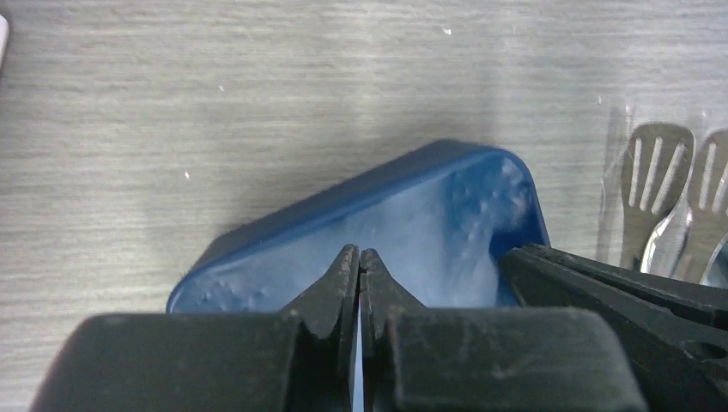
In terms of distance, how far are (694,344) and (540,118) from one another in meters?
0.16

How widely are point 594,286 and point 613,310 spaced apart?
0.045 ft

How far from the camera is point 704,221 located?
0.24 m

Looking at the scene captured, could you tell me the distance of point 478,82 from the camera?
22.4 centimetres

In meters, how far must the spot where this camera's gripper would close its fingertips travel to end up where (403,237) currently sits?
0.03

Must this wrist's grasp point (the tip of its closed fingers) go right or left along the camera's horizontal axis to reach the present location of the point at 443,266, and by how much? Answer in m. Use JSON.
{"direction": "right", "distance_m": 0.041}

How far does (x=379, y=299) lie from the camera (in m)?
0.09

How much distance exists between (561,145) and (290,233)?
0.18 meters

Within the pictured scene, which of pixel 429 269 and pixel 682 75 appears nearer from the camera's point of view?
pixel 429 269

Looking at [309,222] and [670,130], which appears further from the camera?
[670,130]

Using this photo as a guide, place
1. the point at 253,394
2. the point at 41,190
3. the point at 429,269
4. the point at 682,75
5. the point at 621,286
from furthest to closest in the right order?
1. the point at 682,75
2. the point at 41,190
3. the point at 429,269
4. the point at 621,286
5. the point at 253,394

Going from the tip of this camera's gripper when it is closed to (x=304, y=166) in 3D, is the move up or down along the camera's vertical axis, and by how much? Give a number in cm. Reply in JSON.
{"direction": "up", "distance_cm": 4.3}

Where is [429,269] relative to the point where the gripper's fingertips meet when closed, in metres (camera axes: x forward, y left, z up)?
(0.028, -0.034, -0.012)

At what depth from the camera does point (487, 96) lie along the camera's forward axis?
22.7cm

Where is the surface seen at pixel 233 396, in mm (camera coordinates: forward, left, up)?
(30, 10, -15)

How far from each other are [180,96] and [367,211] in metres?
0.13

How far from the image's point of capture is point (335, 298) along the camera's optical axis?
90 mm

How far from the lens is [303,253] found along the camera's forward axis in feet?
0.56

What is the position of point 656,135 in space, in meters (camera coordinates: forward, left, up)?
(0.225, -0.179, 0.045)

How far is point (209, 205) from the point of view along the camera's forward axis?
221mm

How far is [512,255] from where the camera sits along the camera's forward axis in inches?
6.52

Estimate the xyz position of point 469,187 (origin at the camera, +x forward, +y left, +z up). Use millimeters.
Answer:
(170, -48, 10)

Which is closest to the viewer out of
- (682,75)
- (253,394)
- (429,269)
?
(253,394)

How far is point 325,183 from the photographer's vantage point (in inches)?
8.98

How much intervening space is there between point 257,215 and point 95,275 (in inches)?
4.12

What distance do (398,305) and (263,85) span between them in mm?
168

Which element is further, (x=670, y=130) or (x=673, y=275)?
(x=673, y=275)
